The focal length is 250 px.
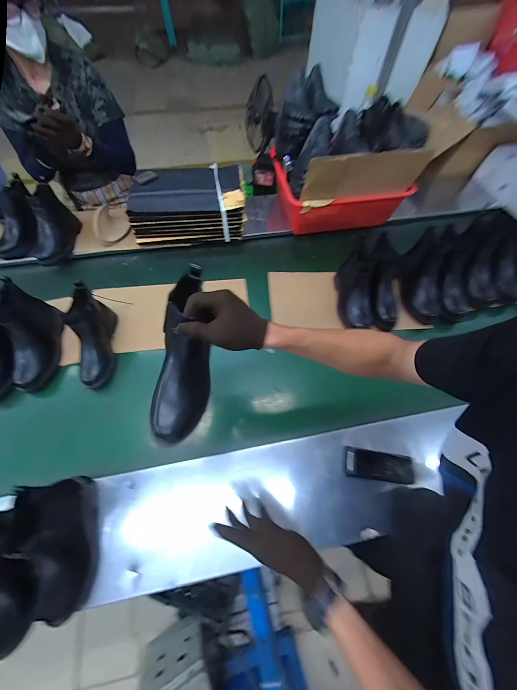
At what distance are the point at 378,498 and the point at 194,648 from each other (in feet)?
2.75

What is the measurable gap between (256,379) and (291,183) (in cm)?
62.0

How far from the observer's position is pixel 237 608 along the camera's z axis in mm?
1017

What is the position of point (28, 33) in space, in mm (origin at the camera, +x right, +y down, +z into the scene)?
(-575, -777, 613)

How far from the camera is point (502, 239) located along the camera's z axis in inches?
28.46

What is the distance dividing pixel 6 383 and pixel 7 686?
124.2 cm

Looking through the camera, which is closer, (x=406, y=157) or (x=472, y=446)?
(x=472, y=446)

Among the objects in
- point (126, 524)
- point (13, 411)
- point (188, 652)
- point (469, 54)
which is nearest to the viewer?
point (126, 524)

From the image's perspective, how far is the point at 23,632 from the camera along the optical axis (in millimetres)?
452

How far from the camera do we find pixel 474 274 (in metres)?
0.76

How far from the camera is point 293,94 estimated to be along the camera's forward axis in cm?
73.5

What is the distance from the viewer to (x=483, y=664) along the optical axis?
186 millimetres

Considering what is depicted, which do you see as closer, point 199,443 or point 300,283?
point 199,443

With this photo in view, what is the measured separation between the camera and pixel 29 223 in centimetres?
81.9

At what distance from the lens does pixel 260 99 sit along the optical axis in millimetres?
828

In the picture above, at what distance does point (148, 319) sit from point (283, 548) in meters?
0.75

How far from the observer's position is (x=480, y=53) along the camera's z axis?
1.00 meters

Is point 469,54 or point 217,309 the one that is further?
point 469,54

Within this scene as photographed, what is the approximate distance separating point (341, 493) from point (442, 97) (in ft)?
5.41

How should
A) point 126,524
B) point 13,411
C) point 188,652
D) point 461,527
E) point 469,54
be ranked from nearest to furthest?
point 461,527
point 126,524
point 13,411
point 188,652
point 469,54

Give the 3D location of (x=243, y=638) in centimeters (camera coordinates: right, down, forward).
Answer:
(-5.8, 111.7, 93.6)

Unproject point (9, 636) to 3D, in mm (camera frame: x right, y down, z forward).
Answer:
(-446, 522, 439)
